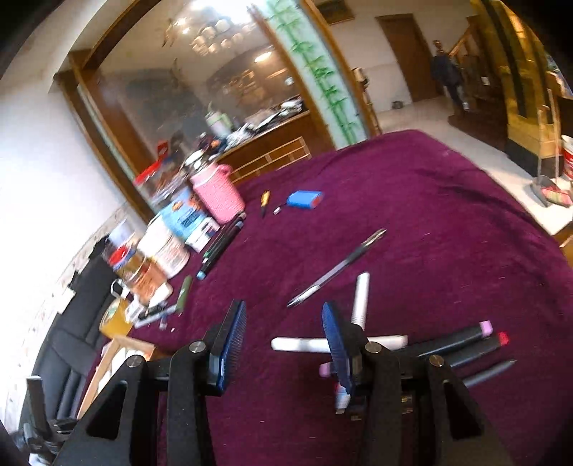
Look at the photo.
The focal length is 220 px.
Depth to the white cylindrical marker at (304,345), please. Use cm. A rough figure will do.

19

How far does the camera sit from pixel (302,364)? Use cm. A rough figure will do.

19

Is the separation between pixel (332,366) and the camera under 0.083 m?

no

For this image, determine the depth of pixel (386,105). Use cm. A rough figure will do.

326

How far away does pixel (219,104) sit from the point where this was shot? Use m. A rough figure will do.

1.10

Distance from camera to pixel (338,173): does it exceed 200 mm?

yes

